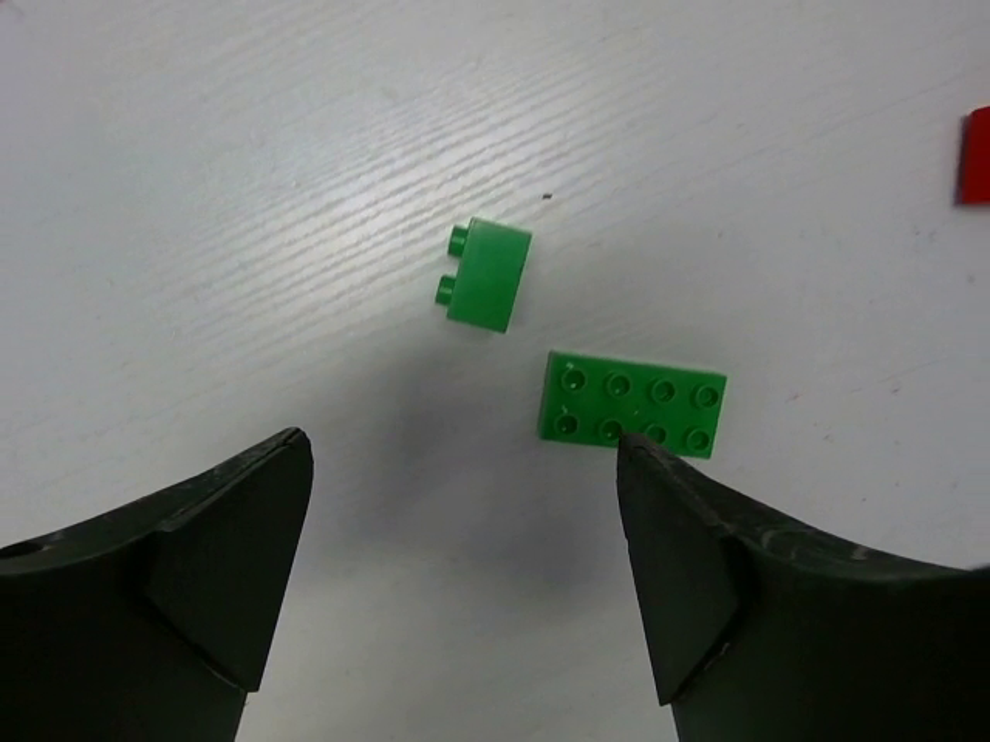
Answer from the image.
Ignoring sideways offset, the small green brick at (599, 401) is ahead of the fingertips along the tool axis by 4.8 cm.
The small green brick at (599, 401) is positioned to the gripper's right.
